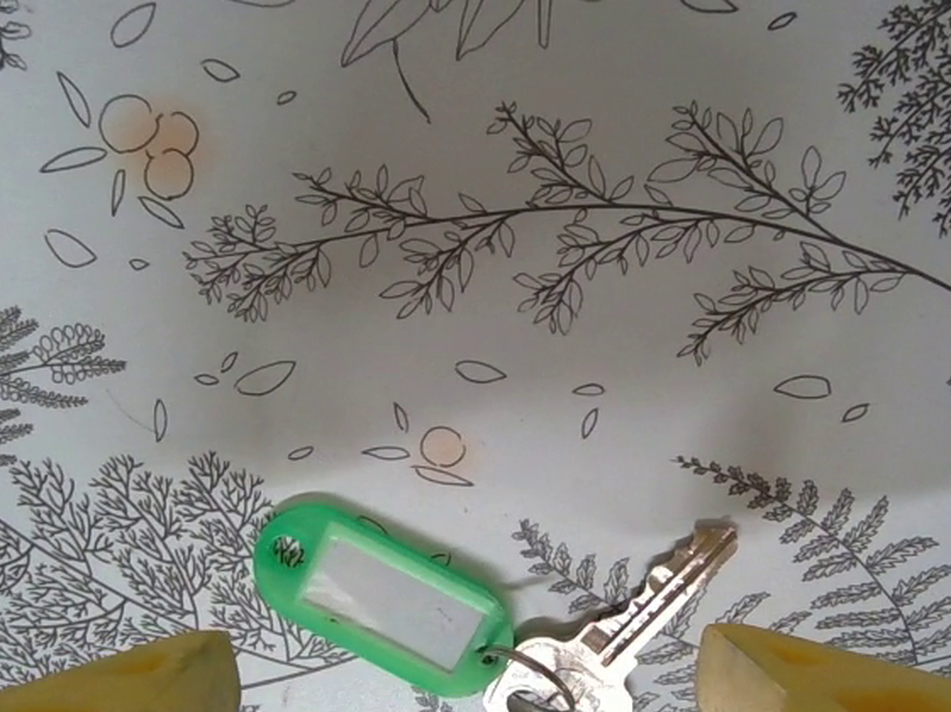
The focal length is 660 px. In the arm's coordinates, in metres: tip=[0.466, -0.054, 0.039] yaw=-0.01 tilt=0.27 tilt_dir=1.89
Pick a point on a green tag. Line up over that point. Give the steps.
Green tag: pixel (377, 597)
Spot straight below the gripper: (476, 585)
Error right in the picture ≈ -0.018 m
Error up in the picture ≈ -0.003 m
Picture right, in the arm's axes = (cos(yaw), sin(yaw)) = (cos(-0.01), sin(-0.01)) = (1.000, -0.010)
Picture up, in the arm's axes = (-sin(yaw), cos(yaw)) = (0.010, 1.000)
Move = error right × picture right + error up × picture up = -0.018 × (1.000, -0.010) + (-0.003) × (0.010, 1.000) = (-0.018, -0.003) m
Goal = tip + move = (0.466, -0.054) + (-0.018, -0.003) = (0.448, -0.057) m
Length of the move = √((-0.018)² + (-0.003)²) = 0.018 m
Lined up before the move (within 0.02 m)? 0.018 < 0.02, so yes
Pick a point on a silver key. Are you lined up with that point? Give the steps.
Silver key: pixel (592, 661)
Spot straight below the gripper: (476, 585)
Error right in the picture ≈ 0.020 m
Error up in the picture ≈ -0.015 m
Picture right, in the arm's axes = (cos(yaw), sin(yaw)) = (cos(-0.01), sin(-0.01)) = (1.000, -0.010)
Picture up, in the arm's axes = (-sin(yaw), cos(yaw)) = (0.010, 1.000)
Move = error right × picture right + error up × picture up = 0.020 × (1.000, -0.010) + (-0.015) × (0.010, 1.000) = (0.020, -0.015) m
Goal = tip + move = (0.466, -0.054) + (0.020, -0.015) = (0.486, -0.069) m
Length of the move = √(0.020² + (-0.015)²) = 0.025 m
Lined up (within 0.02 m)? 0.025 ≥ 0.02, so no
